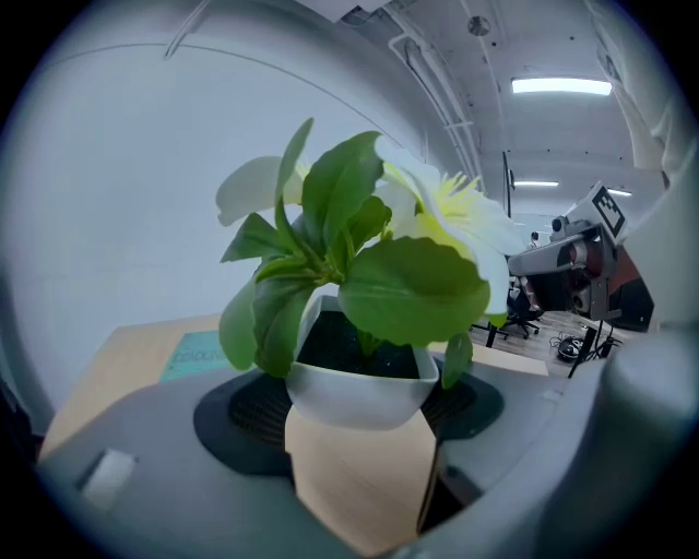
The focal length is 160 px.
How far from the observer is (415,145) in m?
1.59

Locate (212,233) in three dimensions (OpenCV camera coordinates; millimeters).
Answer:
(-569, -183, 545)

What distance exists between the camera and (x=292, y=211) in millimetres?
780

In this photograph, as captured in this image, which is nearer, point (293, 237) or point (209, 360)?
point (293, 237)

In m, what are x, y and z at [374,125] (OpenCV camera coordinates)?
(0.188, -1.283, 1.082)

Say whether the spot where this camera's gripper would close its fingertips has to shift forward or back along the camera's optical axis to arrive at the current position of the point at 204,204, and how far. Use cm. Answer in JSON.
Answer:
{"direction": "forward", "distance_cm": 39.3}

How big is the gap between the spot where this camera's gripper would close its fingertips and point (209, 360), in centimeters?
35.9

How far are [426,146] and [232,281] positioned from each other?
2619mm

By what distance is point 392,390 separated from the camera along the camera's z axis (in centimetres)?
5.0

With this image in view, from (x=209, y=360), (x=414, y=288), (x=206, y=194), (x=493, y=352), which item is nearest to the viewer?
(x=414, y=288)

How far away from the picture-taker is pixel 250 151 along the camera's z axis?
1.889 ft

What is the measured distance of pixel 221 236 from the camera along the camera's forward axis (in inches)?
22.54

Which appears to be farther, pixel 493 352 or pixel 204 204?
pixel 204 204

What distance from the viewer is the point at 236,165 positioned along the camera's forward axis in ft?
1.81

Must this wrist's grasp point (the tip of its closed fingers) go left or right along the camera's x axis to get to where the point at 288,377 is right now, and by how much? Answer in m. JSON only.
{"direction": "left", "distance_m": 0.033}

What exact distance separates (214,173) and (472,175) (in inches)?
158.53

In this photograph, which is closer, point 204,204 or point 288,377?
point 288,377

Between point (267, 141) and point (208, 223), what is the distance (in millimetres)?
481

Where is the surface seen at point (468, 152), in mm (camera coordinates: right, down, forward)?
(1871, -2024, 1939)

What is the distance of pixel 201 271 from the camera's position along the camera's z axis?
0.53 meters

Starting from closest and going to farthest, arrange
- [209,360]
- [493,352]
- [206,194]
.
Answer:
[209,360] → [493,352] → [206,194]

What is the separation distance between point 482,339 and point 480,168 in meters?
3.01

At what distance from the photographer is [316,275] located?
6.4 centimetres

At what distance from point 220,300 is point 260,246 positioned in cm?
76.1

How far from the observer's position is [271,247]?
65 mm

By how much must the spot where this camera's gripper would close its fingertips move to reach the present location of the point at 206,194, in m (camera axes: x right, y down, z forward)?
(-0.594, -0.390, 0.389)
